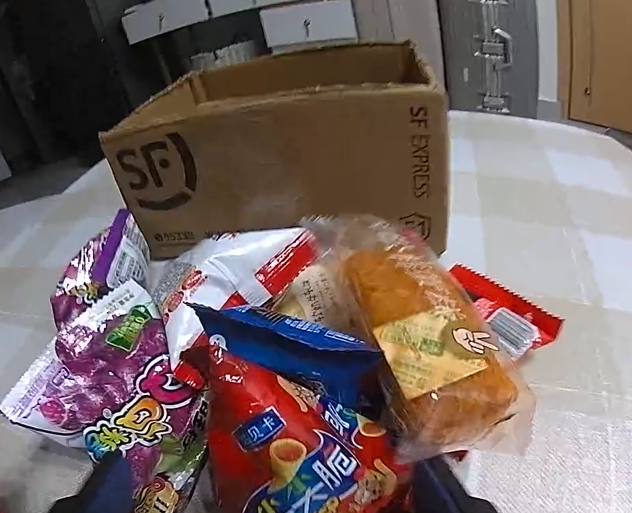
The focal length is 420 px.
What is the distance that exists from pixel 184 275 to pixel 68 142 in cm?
283.8

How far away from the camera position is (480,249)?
27.2 cm

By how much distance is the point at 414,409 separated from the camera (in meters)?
0.117

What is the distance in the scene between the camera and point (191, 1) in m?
1.828

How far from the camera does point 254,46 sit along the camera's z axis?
2.059m

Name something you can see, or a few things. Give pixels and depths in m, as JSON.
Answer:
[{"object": "red bag", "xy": [299, 478], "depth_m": 0.110}, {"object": "bread pack", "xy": [428, 355], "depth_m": 0.128}]

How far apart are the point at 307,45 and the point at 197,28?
0.653 meters

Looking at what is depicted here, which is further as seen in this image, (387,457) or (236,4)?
(236,4)

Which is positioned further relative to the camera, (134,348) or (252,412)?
(134,348)

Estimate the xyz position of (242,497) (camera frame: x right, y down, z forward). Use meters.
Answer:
(-0.022, 0.073, 0.112)

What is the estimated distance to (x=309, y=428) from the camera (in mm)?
118

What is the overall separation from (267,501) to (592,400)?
0.549ft

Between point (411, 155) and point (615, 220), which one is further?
point (615, 220)

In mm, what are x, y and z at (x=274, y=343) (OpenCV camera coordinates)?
(-14, 29, 136)

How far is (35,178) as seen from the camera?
252.2cm

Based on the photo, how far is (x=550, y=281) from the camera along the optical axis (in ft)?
0.785

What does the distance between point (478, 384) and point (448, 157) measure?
0.468 feet

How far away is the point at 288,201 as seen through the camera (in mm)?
257
